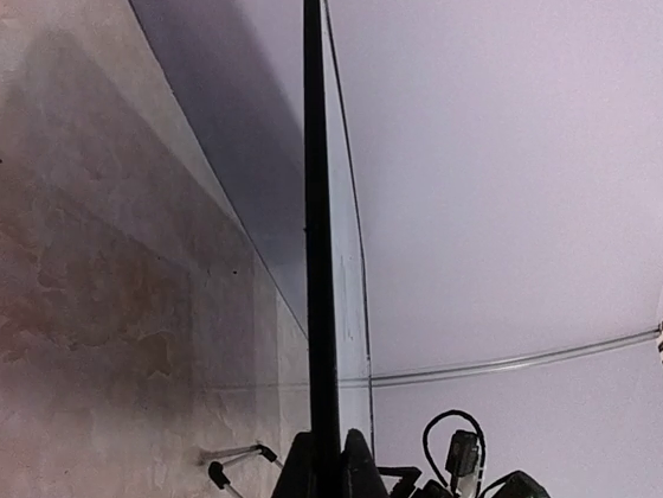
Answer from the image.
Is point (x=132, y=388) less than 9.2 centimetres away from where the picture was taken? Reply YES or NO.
NO

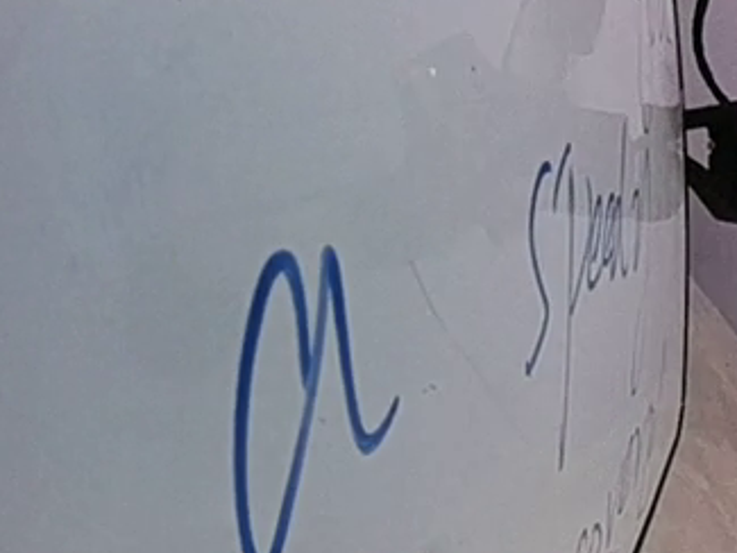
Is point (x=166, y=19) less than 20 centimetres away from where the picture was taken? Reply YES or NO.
YES

